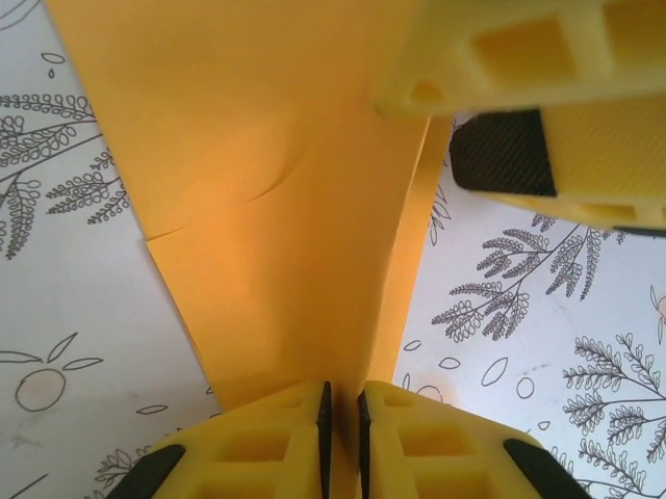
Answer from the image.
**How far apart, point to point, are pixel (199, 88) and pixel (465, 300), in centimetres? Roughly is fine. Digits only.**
9

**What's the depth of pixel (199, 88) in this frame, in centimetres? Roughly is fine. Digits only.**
10

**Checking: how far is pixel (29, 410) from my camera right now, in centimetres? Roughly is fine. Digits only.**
8

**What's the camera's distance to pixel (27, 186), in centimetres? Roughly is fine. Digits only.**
9

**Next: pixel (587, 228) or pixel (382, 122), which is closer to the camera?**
pixel (382, 122)

